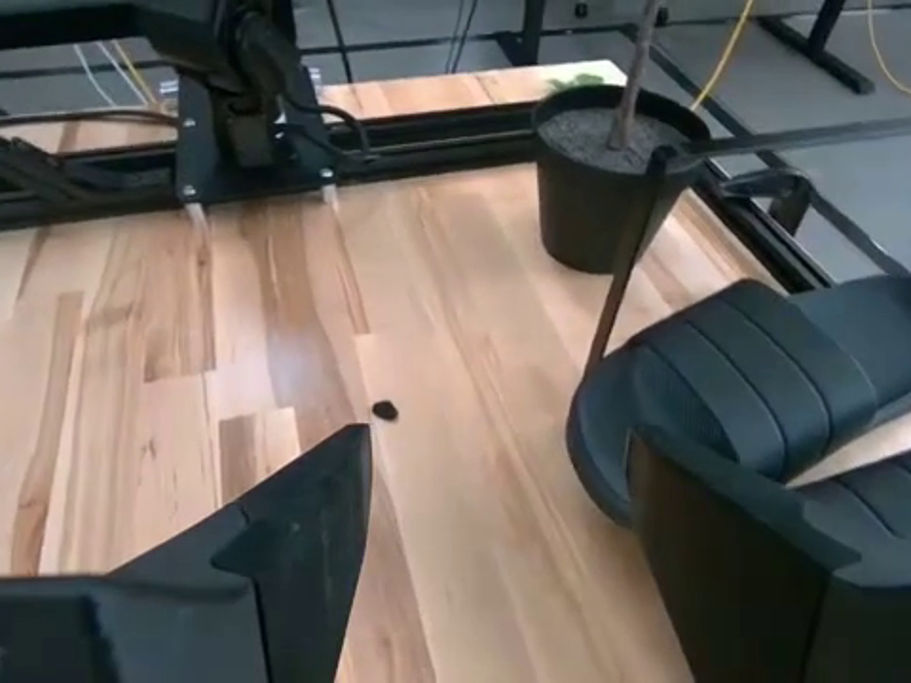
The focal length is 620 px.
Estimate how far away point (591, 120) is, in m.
0.432
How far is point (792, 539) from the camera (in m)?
0.066
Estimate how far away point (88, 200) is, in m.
0.463
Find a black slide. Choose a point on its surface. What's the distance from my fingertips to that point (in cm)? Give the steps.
Where the fingertips would meet: pixel (510, 449), depth ≈ 10.9 cm
Black slide: pixel (767, 372), depth ≈ 26.1 cm
Forward = object depth - fingertip depth = 26.1 - 10.9 = 15.2 cm
Right of the fingertips ≈ 12.4 cm
Down from the fingertips ≈ -0.7 cm
Total distance = √(forward² + right² + down²) = √(15.2² + 12.4² + (-0.7)²) = 19.6 cm
